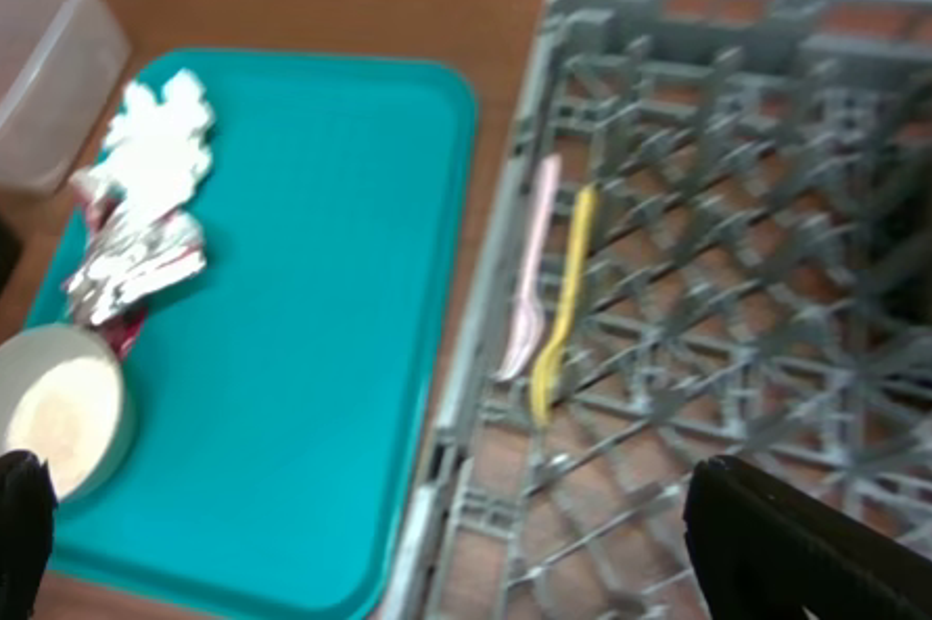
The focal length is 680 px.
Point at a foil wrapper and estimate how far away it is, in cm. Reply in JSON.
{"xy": [138, 184], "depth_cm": 51.7}
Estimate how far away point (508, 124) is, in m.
0.522
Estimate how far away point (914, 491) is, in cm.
36.0
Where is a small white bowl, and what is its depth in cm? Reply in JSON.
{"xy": [51, 351], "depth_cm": 47.5}
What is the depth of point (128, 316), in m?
0.492
